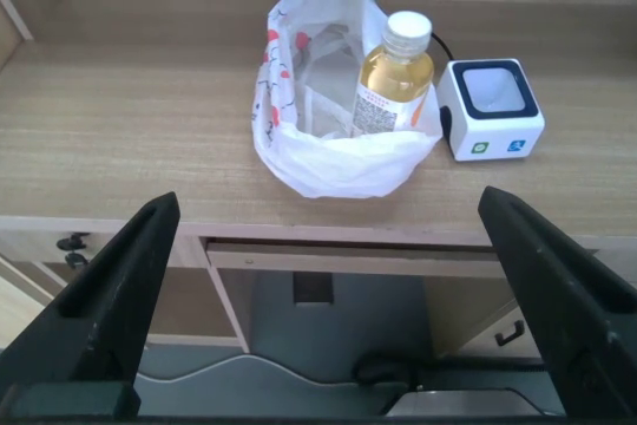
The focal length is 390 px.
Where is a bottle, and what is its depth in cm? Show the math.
Pixel: (398, 69)
Edge pixels: (362, 69), (430, 83)
Size in pixels = √((430 − 362)² + (83 − 69)²) = 69 px
Actual size ≈ 6.3 cm
Distance from the camera = focal length × actual size / size in pixels = 390 × 6.3 / 69 = 35.6 cm
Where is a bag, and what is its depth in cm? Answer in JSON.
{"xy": [323, 33], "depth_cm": 57.9}
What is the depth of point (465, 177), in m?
0.461
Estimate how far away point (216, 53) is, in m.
0.580
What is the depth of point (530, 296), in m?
0.103
